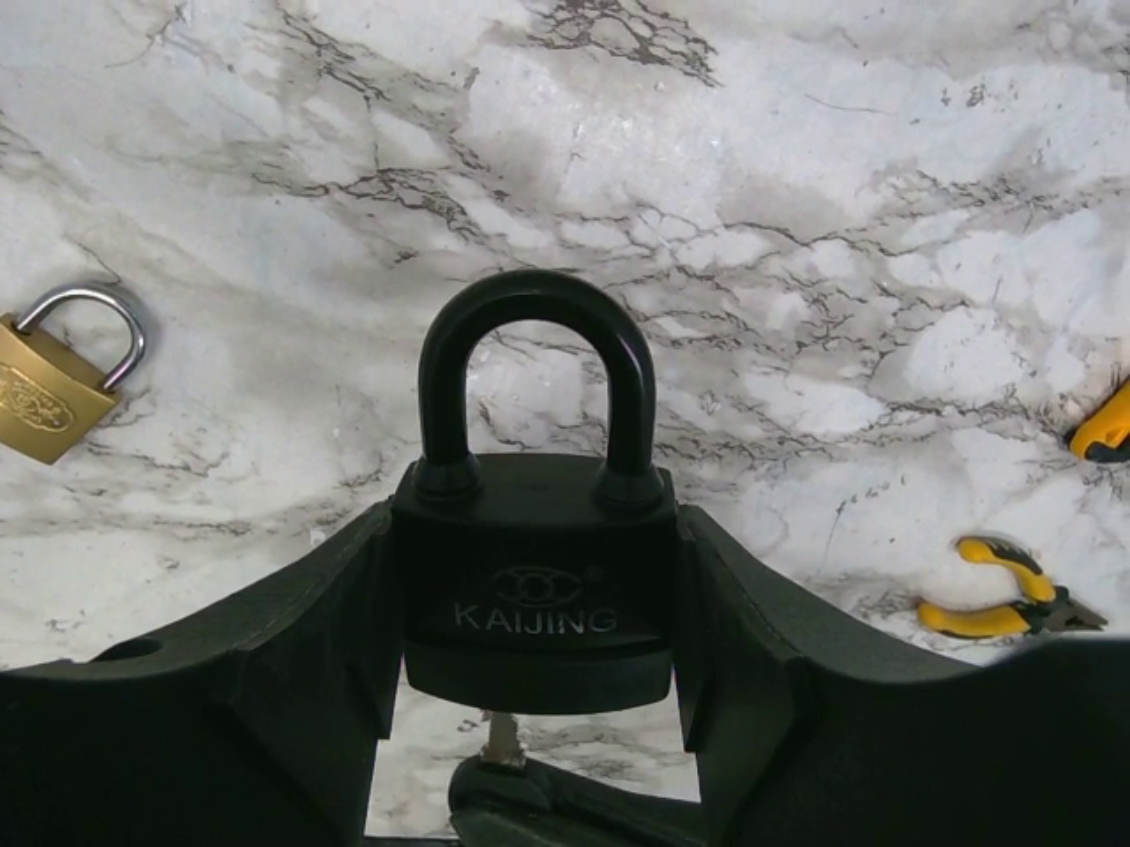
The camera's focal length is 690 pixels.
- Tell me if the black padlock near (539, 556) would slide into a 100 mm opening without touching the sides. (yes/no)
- Yes.
